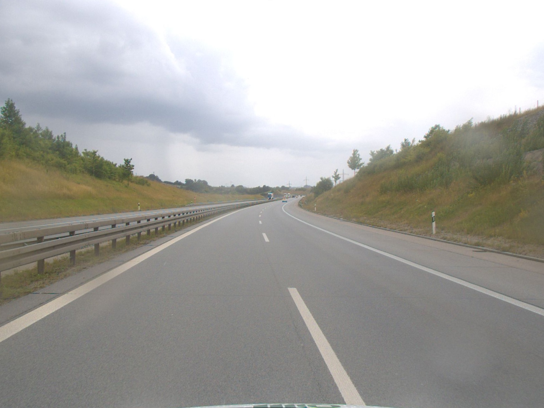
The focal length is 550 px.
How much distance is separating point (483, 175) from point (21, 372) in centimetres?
3196

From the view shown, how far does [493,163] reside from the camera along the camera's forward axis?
32.2 meters

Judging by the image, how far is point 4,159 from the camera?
63.1 metres

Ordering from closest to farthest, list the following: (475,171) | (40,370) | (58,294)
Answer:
(40,370) < (58,294) < (475,171)

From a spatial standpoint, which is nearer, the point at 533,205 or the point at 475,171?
the point at 533,205

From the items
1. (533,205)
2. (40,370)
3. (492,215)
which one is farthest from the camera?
(492,215)

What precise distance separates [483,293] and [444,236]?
50.2 ft

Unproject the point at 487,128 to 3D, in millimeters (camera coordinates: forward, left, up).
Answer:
(64752, -25346, 8532)

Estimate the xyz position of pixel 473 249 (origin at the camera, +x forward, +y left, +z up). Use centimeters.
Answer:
(1947, -711, -151)

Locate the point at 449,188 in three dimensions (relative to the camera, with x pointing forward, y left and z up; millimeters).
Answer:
(37940, -12232, 991)

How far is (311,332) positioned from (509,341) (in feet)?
7.38

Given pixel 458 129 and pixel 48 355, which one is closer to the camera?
pixel 48 355

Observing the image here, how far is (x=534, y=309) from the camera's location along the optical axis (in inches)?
323

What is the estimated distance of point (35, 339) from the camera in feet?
19.6

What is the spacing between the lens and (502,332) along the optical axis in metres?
6.71

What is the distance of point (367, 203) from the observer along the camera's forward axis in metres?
57.6

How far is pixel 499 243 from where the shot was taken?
19012 mm

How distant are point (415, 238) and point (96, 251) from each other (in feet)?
49.8

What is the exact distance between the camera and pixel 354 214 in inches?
2017

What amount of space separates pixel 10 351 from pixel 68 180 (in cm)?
7895

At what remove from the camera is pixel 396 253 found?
1714 centimetres

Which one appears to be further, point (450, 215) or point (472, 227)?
point (450, 215)

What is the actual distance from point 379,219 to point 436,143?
32.5 metres
